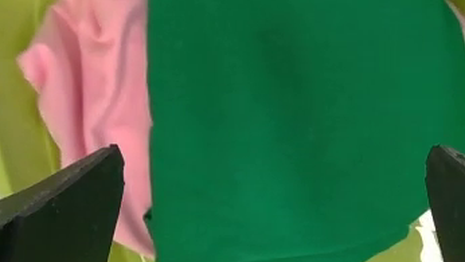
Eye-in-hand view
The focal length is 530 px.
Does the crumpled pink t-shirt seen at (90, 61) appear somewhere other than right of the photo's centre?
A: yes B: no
A: yes
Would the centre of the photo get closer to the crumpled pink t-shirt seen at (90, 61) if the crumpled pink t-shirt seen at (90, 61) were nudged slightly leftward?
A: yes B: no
B: no
